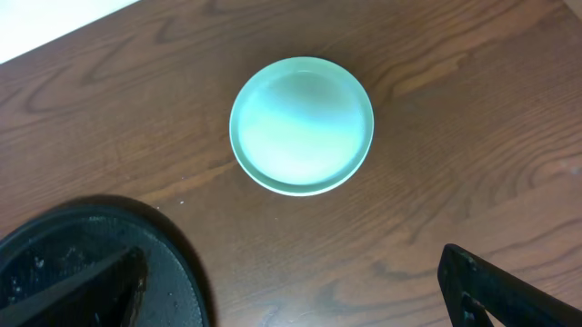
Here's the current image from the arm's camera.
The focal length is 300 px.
**Question:** Is the separation between the pale mint plates located at (302, 125) and the tool tip below 6 inches?
Options: No | Yes
**Answer:** No

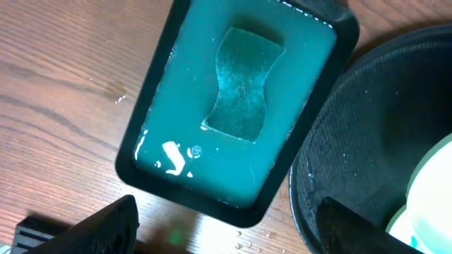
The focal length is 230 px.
**Question:** Is the separation between the dark teal rectangular tray located at (163, 113) and the tool tip below 4 inches?
Options: Yes | No
**Answer:** No

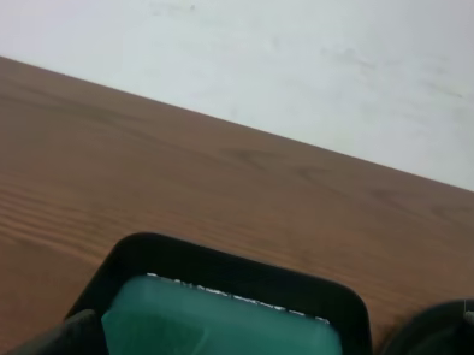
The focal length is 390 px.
**Question:** Is the separation between the teal tray located at (242, 272) and the tool tip below 5 inches?
Options: No | Yes
**Answer:** No

